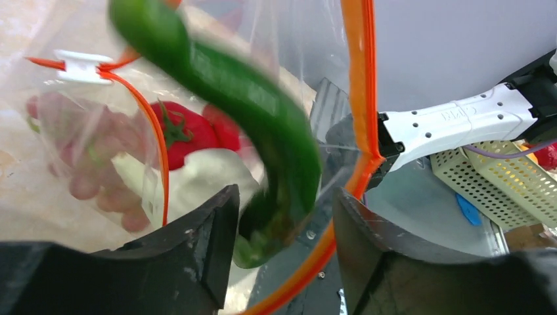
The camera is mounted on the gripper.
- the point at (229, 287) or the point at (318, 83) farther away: The point at (318, 83)
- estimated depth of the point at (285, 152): 11.7 cm
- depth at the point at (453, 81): 60.7 cm
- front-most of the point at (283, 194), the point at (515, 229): The point at (283, 194)
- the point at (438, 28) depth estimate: 53.9 cm
